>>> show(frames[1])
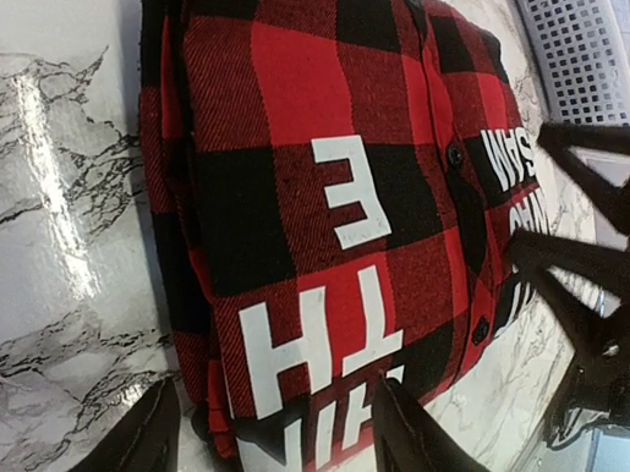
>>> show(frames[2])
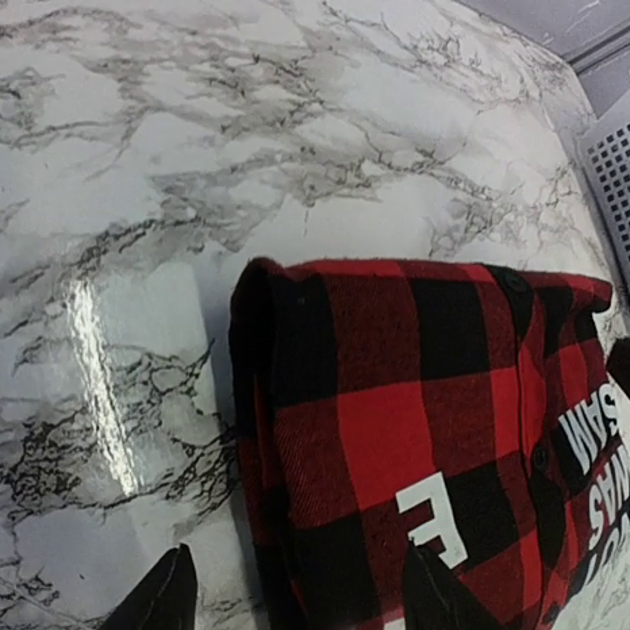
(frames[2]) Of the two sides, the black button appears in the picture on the right.
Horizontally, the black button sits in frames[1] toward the right.
